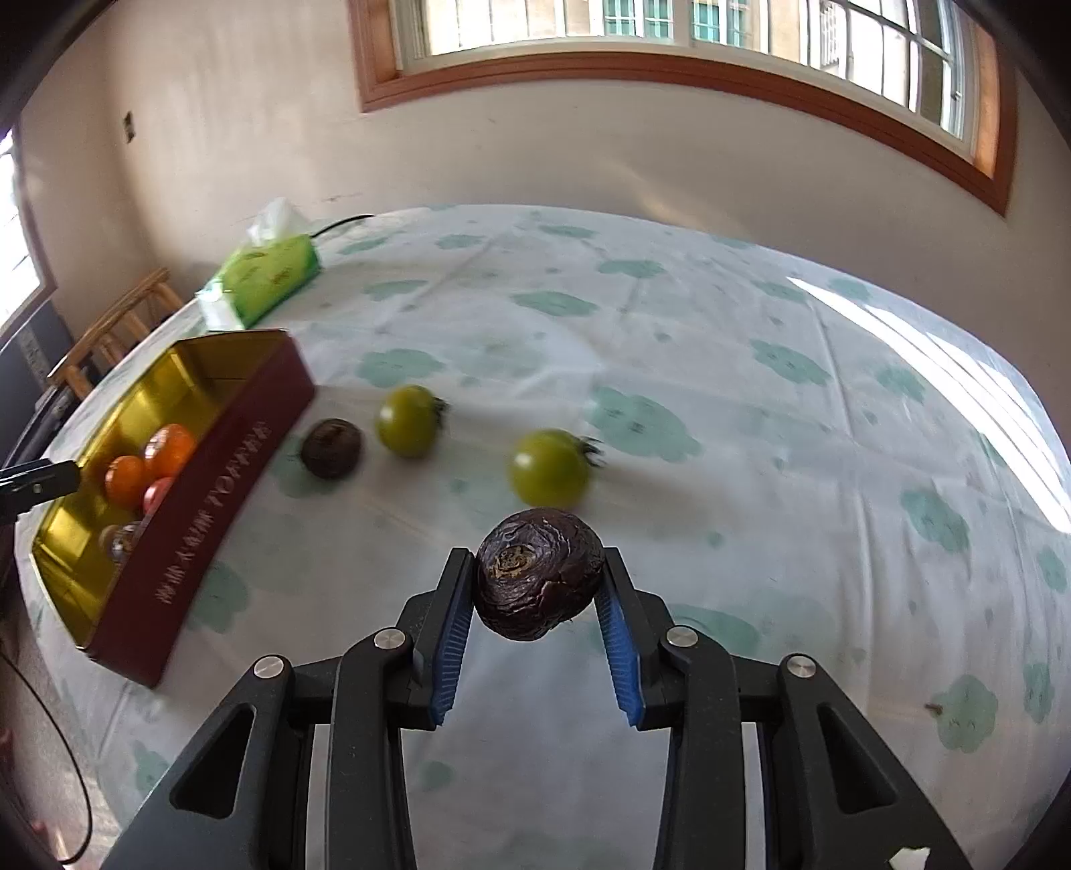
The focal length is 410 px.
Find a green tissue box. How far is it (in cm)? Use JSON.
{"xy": [260, 276], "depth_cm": 33.7}
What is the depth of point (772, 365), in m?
0.252
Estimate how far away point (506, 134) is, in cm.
69.8
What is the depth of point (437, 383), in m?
0.253
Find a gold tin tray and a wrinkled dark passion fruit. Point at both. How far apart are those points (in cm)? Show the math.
Gold tin tray: at (201, 353), depth ≈ 26.3 cm
Wrinkled dark passion fruit: at (538, 575), depth ≈ 10.0 cm
Gap in the image plane ≈ 31.1 cm
Depth gap = 26.3 − 10.0 = 16.3 cm
Total distance = √(gap in the image plane² + depth gap²) = √(31.1² + 16.3²) = 35.1 cm
